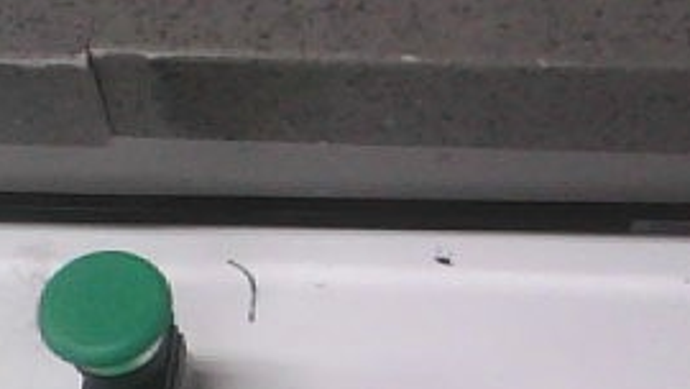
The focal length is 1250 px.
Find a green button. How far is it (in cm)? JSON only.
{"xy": [108, 303], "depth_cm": 35.3}
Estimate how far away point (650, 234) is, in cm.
45.6
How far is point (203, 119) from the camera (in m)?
0.399
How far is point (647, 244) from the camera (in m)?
0.451
